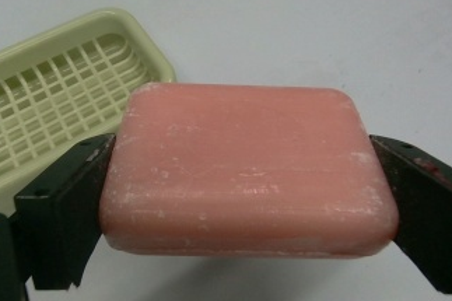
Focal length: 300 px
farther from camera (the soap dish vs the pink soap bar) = soap dish
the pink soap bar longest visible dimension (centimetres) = 7.2
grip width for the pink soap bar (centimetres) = 5.0
